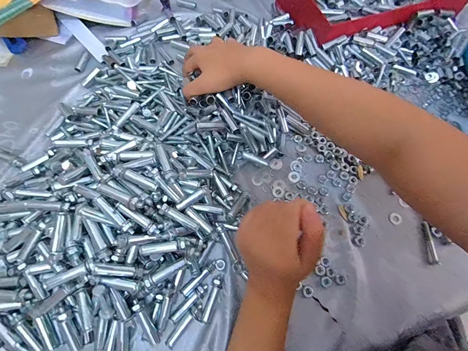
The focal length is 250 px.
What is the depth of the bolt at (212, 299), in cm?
30.5
